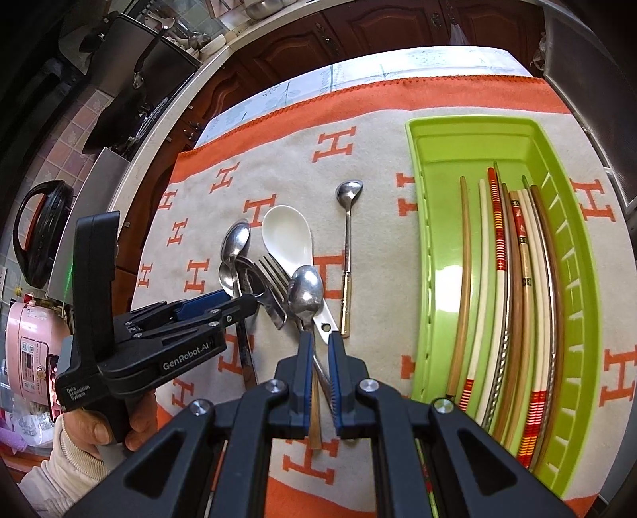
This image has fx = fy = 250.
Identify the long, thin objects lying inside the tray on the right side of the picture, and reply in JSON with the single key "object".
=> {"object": "chopsticks"}
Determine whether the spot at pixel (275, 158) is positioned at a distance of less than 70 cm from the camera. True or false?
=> True.
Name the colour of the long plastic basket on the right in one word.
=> Green
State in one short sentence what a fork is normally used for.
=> A fork is normally used for picking up and eating food.
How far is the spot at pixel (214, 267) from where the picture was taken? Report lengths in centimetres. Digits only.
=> 25.6
